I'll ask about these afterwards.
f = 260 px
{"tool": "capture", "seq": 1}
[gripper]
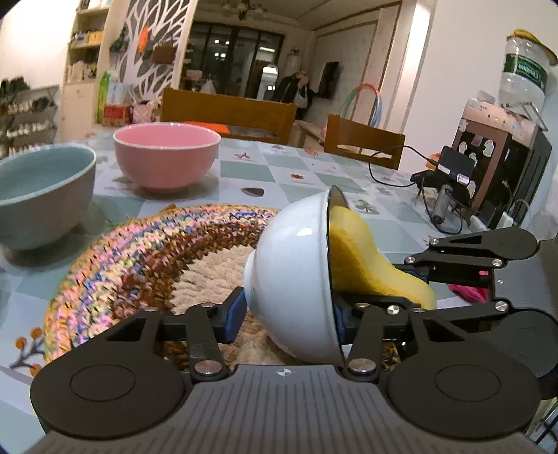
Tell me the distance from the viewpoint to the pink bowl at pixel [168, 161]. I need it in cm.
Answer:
About 28.4cm from the camera.
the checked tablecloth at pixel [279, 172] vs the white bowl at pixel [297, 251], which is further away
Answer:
The checked tablecloth, I'd say.
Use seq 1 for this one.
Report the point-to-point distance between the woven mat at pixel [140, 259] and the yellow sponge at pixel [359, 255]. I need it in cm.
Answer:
Roughly 18.9cm.
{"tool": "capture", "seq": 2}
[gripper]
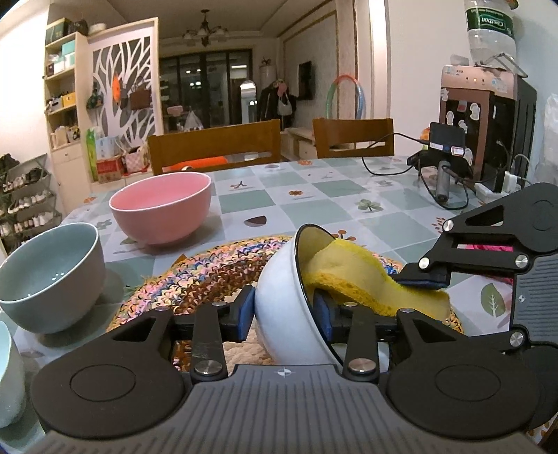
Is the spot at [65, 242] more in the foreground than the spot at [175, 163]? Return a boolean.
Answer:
True
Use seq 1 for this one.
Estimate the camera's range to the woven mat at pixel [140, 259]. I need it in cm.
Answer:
Somewhere near 21.3cm.
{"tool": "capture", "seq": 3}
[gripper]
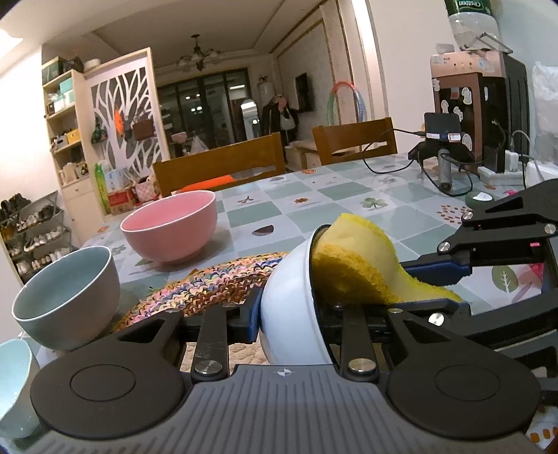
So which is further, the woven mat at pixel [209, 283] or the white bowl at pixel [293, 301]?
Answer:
The woven mat is further.
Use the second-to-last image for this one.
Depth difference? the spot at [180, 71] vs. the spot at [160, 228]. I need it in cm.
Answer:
The spot at [180, 71] sits 394.7cm further back.
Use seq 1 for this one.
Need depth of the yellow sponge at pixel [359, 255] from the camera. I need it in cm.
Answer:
That's 13.8cm.
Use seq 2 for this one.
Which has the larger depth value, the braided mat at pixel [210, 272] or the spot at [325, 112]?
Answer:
My answer is the spot at [325, 112].
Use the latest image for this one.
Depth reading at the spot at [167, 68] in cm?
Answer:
About 378.5cm.
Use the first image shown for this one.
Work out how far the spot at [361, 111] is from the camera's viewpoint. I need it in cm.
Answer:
304.2cm, roughly.
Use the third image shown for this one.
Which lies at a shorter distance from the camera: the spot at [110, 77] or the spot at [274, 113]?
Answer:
Closer: the spot at [110, 77]
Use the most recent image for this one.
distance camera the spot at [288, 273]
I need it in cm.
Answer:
The spot at [288, 273] sits about 10.2cm away.
